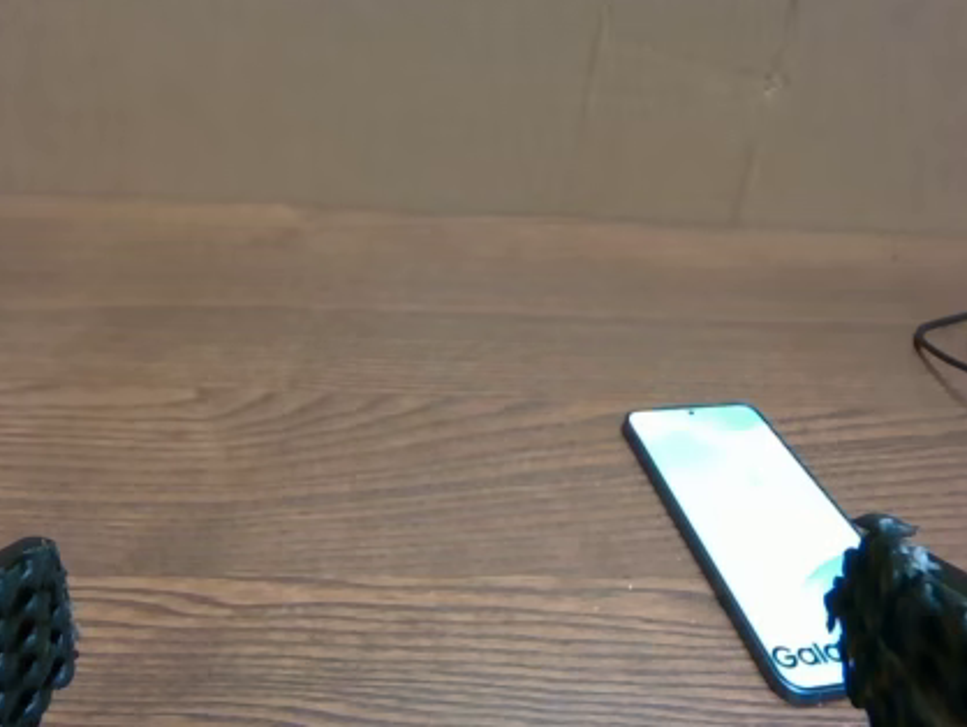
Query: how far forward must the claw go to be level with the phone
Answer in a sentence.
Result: To be level with the phone, the gripper must still advance 18.0 centimetres.
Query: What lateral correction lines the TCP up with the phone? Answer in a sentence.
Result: With respect to the gripper tips, the lateral displacement of the phone is 14.5 centimetres right.
